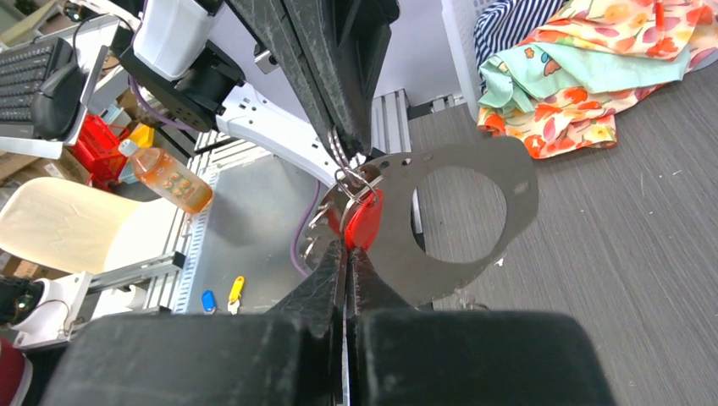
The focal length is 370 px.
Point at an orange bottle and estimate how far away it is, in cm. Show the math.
Pixel: (162, 173)
Edges: (122, 143), (206, 206)
Apparent size = √((206 − 122)² + (206 − 143)²) = 105 px
True size ≈ 20.2 cm
Distance from the camera = focal length × true size ÷ apparent size = 370 × 20.2 ÷ 105 = 71.2 cm
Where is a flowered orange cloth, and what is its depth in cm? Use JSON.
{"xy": [647, 29], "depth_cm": 46.9}
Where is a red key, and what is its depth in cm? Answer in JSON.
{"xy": [362, 227], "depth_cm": 13.6}
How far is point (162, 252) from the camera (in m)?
0.814
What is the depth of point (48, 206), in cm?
142.4
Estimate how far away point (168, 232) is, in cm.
85.1
